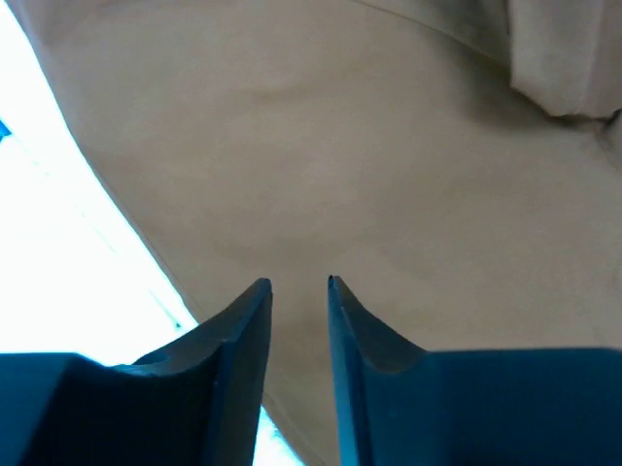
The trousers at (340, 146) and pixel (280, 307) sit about 0.115 m from each other.
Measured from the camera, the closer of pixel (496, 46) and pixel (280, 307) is pixel (496, 46).
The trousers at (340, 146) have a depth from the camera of 0.239 m.
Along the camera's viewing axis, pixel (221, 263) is 0.280 m out.
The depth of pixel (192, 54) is 0.273 m.
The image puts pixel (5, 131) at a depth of 0.367 m.
